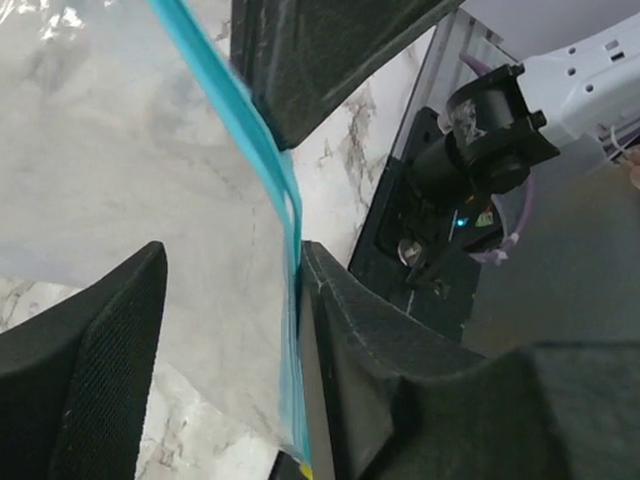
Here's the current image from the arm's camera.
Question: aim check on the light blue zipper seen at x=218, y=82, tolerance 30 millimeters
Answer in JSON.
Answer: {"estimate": false}

